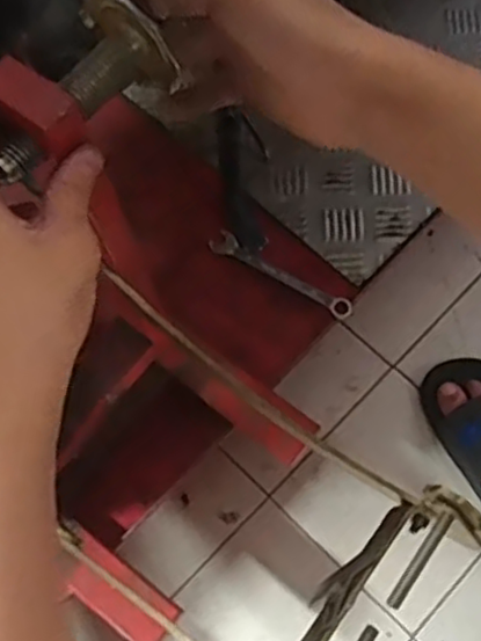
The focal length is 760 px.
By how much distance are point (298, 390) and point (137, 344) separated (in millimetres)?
307

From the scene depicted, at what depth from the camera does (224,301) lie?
0.694m

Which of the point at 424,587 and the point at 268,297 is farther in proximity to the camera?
the point at 424,587

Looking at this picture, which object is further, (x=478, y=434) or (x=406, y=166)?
(x=478, y=434)

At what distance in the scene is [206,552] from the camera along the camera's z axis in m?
0.782

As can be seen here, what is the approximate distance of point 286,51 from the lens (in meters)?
0.298

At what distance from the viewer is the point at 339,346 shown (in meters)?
0.854

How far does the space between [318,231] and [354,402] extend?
21.1 centimetres

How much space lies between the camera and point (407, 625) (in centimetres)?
74.1

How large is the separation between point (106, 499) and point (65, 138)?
372 mm

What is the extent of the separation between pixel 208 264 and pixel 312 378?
0.211 metres

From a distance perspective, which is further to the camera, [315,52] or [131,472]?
[131,472]

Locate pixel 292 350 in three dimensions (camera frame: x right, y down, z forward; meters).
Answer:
(0.047, 0.027, 0.677)

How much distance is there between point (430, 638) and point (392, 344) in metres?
0.309

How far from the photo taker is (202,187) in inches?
28.83

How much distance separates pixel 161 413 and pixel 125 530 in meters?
0.100

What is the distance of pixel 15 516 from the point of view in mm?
262

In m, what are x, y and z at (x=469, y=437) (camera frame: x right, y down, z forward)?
(0.236, 0.120, 0.768)

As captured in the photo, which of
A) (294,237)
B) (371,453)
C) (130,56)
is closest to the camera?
(130,56)

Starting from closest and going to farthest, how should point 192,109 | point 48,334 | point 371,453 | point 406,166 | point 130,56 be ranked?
point 48,334
point 406,166
point 130,56
point 192,109
point 371,453

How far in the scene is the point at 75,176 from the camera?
0.339 metres

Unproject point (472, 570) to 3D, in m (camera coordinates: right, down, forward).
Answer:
(0.235, 0.254, 0.758)

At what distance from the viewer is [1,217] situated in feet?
0.997
